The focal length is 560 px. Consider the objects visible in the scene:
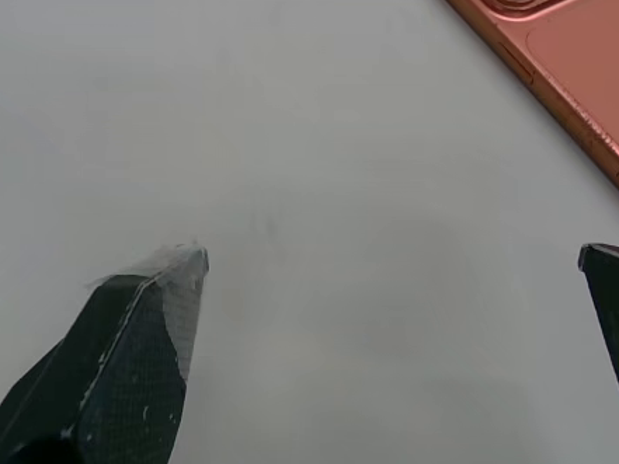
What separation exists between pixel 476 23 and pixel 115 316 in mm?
153

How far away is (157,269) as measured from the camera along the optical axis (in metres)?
0.083

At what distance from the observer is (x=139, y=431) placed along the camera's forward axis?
0.069 meters

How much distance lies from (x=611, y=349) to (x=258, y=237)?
0.271ft

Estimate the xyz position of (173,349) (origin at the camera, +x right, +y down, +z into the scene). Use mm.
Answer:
(-20, 17, 83)

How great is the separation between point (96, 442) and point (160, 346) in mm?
19

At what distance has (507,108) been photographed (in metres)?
0.166

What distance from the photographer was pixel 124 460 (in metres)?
0.065

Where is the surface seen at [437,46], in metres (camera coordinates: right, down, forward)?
(0.042, -0.061, 0.178)

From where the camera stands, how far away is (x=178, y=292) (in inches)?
3.39

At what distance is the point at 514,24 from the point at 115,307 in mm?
152

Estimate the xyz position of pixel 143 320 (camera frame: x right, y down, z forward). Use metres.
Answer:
(-0.021, 0.011, 0.073)

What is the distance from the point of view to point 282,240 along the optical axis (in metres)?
0.139

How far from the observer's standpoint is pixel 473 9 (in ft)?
0.570

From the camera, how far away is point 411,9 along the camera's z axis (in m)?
0.185

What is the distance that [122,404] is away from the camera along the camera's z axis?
6.5cm
